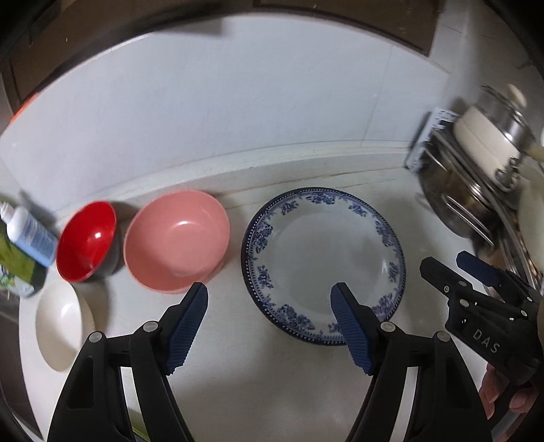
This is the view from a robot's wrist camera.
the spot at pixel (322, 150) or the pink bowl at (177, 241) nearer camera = pink bowl at (177, 241)
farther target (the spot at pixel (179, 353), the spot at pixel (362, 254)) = spot at pixel (362, 254)
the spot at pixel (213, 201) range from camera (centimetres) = 22.7
